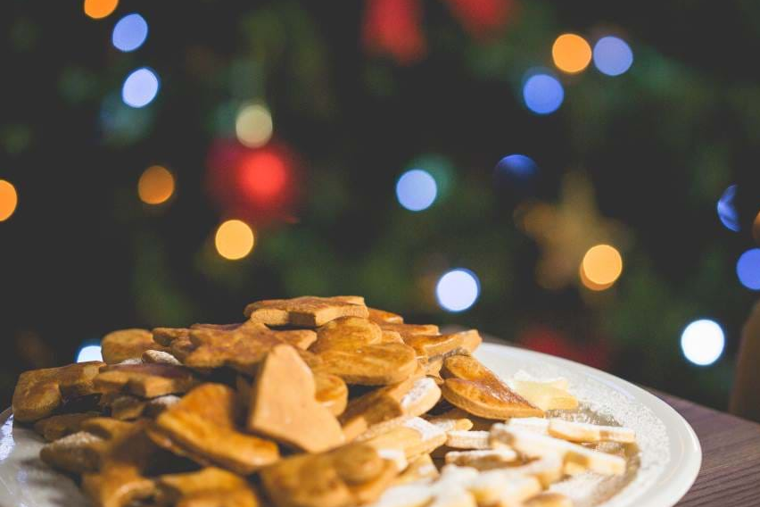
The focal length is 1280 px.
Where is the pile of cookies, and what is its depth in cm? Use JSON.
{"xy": [311, 430], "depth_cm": 50.8}
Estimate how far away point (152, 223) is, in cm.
91.4
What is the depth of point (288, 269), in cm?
93.8
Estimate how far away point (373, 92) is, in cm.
93.6
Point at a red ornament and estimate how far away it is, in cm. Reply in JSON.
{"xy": [255, 181], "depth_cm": 94.6}
